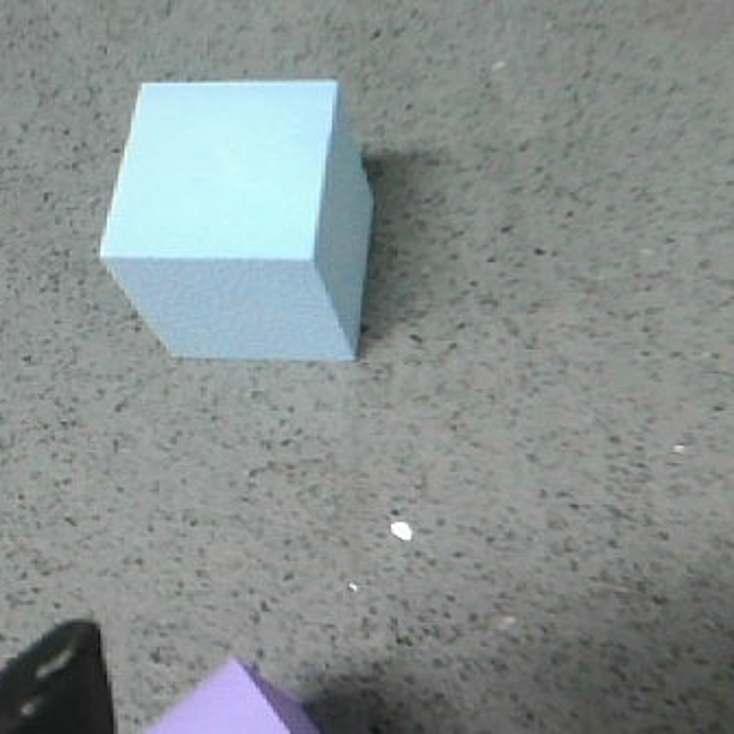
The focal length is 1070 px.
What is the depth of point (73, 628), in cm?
11.0
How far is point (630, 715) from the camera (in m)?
0.281
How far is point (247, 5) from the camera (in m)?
0.412
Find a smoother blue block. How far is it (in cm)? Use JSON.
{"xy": [237, 232], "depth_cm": 29.1}
